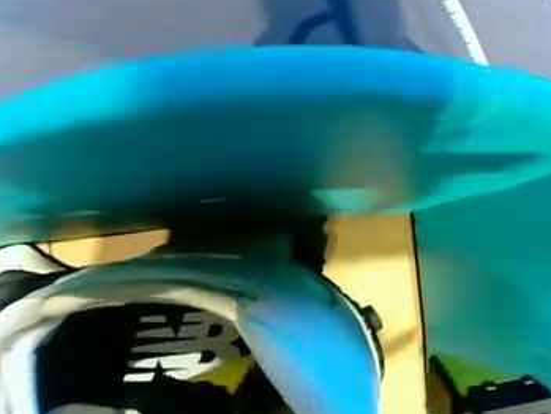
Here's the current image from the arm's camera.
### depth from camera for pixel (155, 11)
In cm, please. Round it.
19

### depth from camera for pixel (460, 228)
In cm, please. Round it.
13

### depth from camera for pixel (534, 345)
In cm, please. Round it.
8

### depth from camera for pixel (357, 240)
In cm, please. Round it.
17

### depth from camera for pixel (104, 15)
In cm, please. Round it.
19

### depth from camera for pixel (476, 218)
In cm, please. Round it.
11

